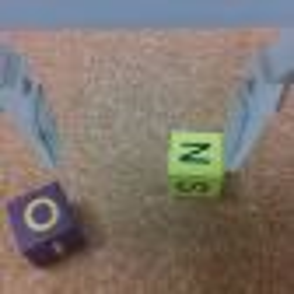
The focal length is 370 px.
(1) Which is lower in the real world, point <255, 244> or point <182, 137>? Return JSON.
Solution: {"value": "point <255, 244>"}
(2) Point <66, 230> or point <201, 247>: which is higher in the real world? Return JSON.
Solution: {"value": "point <66, 230>"}
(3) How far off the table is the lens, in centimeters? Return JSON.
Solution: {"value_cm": 24.0}
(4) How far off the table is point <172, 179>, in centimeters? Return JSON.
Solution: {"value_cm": 2.5}
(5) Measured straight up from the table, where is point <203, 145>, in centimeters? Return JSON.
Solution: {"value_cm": 3.4}
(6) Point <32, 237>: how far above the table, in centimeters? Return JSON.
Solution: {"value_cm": 3.5}
